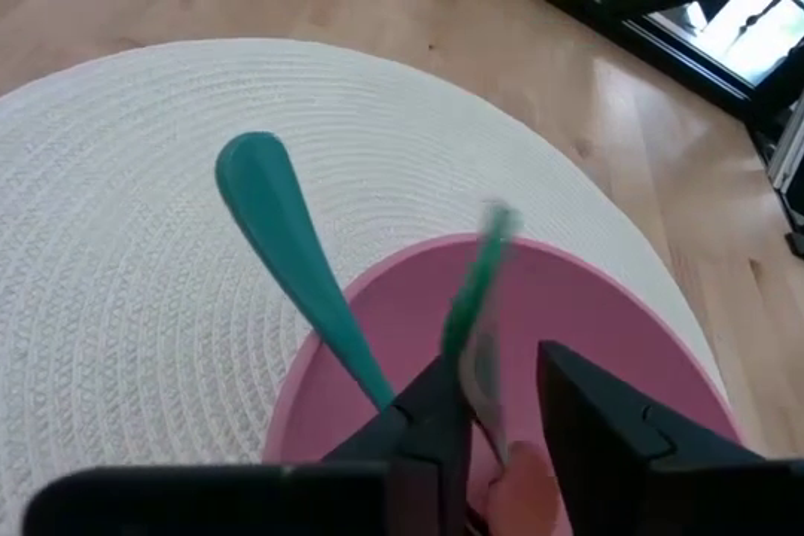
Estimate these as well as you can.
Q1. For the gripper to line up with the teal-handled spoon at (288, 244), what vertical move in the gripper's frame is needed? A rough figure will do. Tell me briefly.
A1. Offset is 1in up.

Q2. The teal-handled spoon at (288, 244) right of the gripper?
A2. No.

